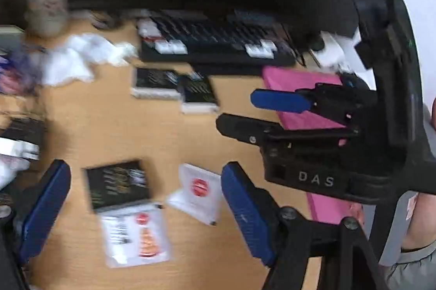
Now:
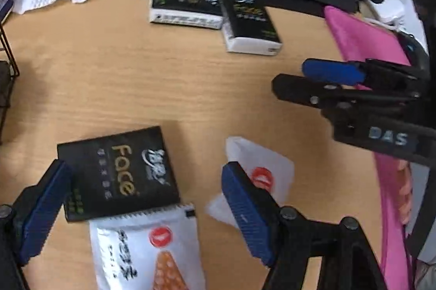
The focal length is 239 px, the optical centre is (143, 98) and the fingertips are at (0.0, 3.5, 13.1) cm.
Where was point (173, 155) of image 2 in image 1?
[148, 175]
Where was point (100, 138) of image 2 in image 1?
[106, 165]
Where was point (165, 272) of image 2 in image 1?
[145, 240]
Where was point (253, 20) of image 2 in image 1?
[200, 92]
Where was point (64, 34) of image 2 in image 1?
[77, 104]
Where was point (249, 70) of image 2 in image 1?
[196, 125]
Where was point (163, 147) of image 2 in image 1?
[142, 169]
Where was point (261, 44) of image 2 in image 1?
[205, 107]
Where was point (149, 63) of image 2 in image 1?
[132, 123]
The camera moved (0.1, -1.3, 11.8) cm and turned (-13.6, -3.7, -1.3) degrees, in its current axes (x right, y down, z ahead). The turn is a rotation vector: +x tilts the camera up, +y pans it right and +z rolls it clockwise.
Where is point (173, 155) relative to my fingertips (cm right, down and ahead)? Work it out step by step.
Match in image 1: (148, 175)
Lens distortion: too large to triangulate
Depth by eye ≈ 14.9 cm
Right of the camera = (x − centre x) × depth ÷ focal length = (173 − 143) × 14.9 ÷ 239 = 1.9 cm
Down from the camera = (y − centre y) × depth ÷ focal length = (155 − 98) × 14.9 ÷ 239 = 3.6 cm
Offset = (right, down, depth) − fingertips = (1.9, 3.6, 14.9) − (0.0, 3.5, 13.1) = (1.9, 0.1, 1.8) cm
Between the fingers? no
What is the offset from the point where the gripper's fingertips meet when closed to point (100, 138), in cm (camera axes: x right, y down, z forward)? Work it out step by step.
Match in image 1: (106, 165)
Lens distortion: too large to triangulate
Depth by eye ≈ 13.1 cm
Right of the camera = (x − centre x) × depth ÷ focal length = (100 − 143) × 13.1 ÷ 239 = -2.4 cm
Down from the camera = (y − centre y) × depth ÷ focal length = (138 − 98) × 13.1 ÷ 239 = 2.2 cm
Offset = (right, down, depth) − fingertips = (-2.4, 2.2, 13.1) − (0.0, 3.5, 13.1) = (-2.4, -1.3, 0.0) cm
Between the fingers? maybe
